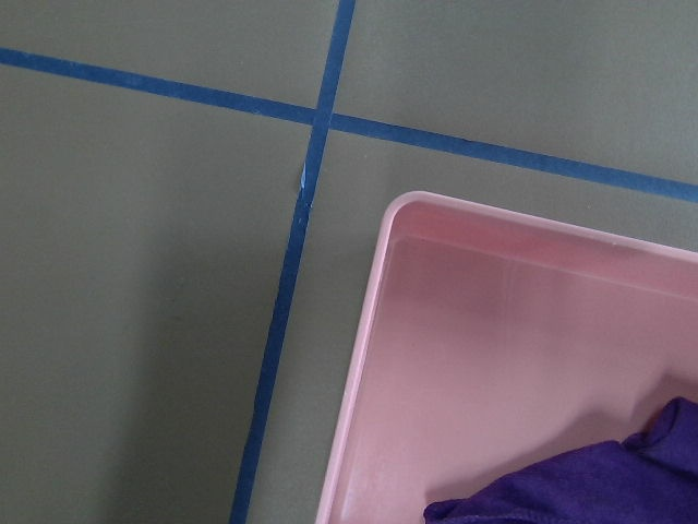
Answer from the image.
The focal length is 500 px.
Prompt: From where this photo was taken, how far away is the purple cloth located at column 611, row 485? I need it in cm. Leave out the unit.
Response: 27.2

Prompt: Please determine how far apart the point at column 288, row 340 and the purple cloth located at column 611, row 485 are. I need it in cm. Leave out the unit.
Response: 19.7

Prompt: How far into the scene is the point at column 68, row 239, counting from the camera? I need it in cm. Leave out the unit.
Response: 31.4

Prompt: need distance the point at column 100, row 255 to the point at column 68, row 239
I need it in cm. Leave out the unit.
Response: 2.3

Prompt: What distance is the point at column 501, row 255 from the camera at? I need it in cm. Leave out the unit.
Response: 30.2

